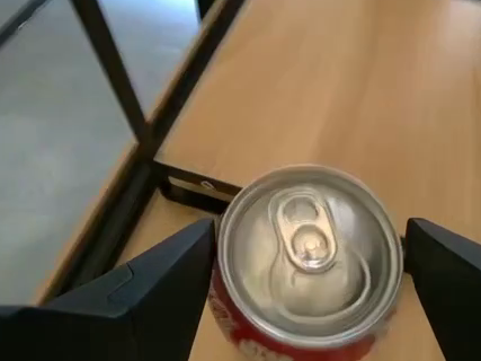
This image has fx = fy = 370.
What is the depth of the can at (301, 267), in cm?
10.1
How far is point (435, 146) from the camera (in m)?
0.223
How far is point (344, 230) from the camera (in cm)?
10.6
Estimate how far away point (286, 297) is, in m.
0.097
